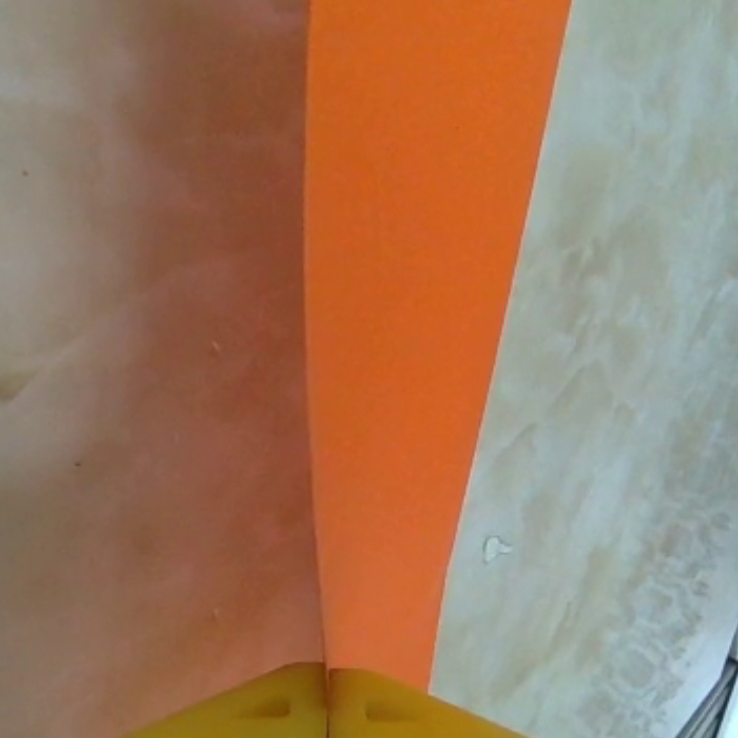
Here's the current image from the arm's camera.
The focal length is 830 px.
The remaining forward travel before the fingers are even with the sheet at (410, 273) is 5 centimeters.
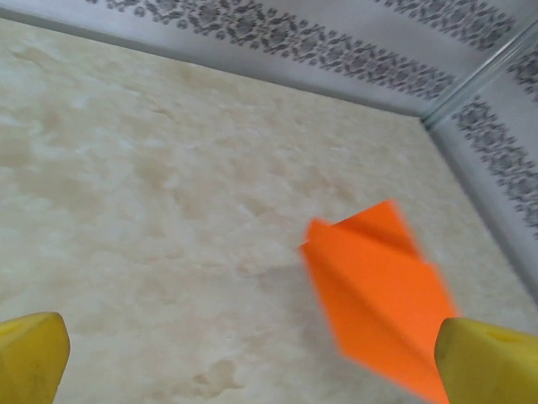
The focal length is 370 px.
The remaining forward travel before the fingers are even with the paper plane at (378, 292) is 15 centimeters.
